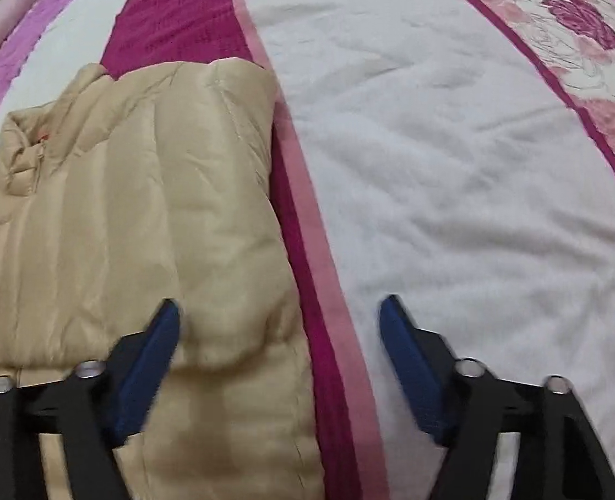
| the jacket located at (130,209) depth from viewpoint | 15.6 cm. |
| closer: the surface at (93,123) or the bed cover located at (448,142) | The bed cover located at (448,142). |
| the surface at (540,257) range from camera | 14.2 cm. |
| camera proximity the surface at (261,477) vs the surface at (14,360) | The surface at (261,477). |
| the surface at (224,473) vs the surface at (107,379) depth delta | 5.1 cm. |
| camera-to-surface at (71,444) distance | 4.6 cm. |
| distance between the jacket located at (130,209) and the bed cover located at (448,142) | 17.8 cm. |
